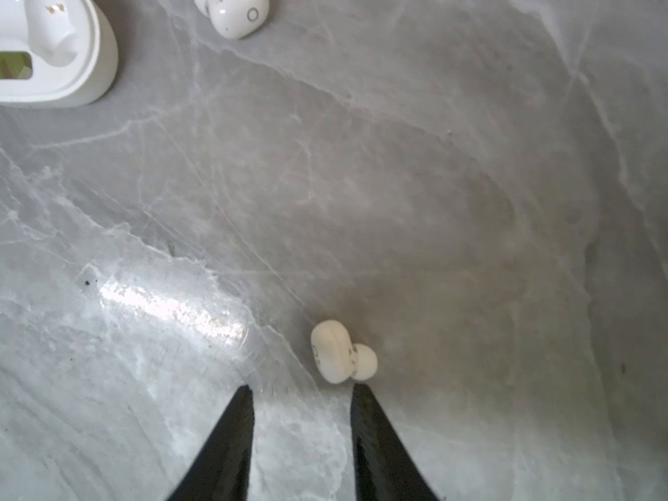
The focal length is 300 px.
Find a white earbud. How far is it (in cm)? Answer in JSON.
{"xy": [234, 1], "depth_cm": 10.1}
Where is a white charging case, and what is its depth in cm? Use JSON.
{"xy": [23, 44], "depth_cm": 10.0}
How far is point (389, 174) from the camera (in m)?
0.118
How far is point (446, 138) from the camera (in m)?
0.116
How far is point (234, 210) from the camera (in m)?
0.121
